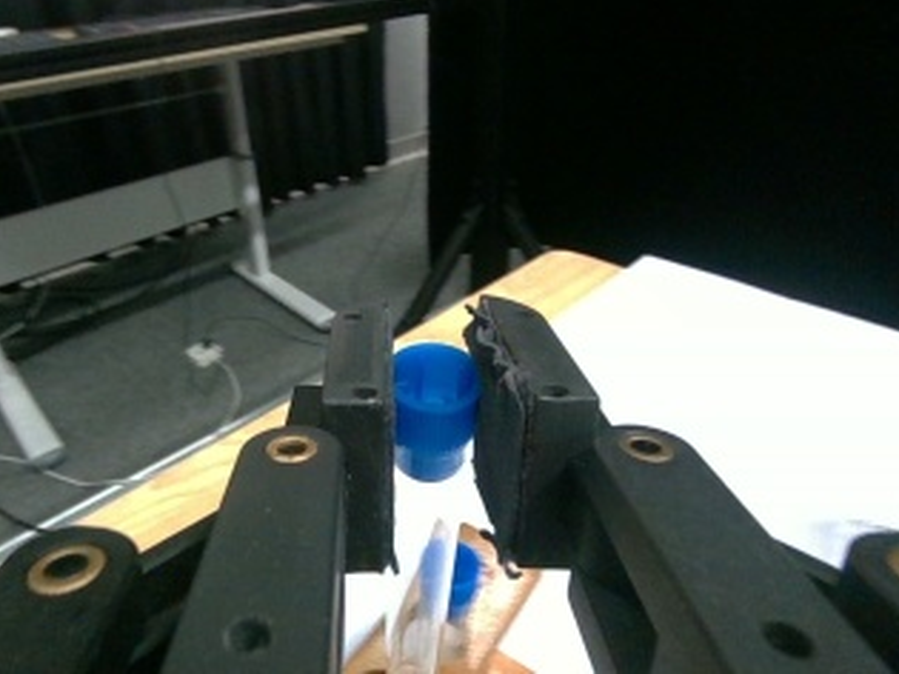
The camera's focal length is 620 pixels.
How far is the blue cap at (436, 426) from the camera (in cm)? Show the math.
Physical size ≈ 2.0 cm
Endpoints: (436, 344), (436, 478)
Size in the image = 478 - 344 = 134 px
Distance = focal length · physical size / size in the image = 620 · 2.0 / 134 = 9.3 cm
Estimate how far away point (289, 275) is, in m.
1.915
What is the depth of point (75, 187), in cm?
174.3
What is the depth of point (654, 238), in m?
1.172
